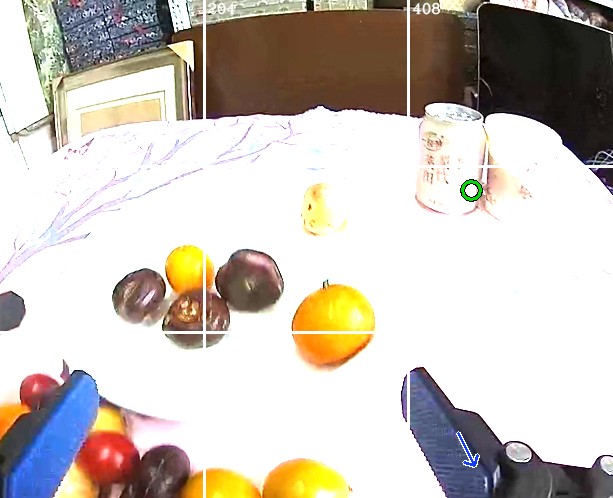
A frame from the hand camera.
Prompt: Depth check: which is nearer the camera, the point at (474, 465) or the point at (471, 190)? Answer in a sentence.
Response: Between the point at (474, 465) and the point at (471, 190), the lens is nearest to the point at (474, 465).

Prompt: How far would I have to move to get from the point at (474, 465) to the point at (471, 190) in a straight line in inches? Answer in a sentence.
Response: The 3D distance between the point at (474, 465) and the point at (471, 190) comes to 11.6 inches.

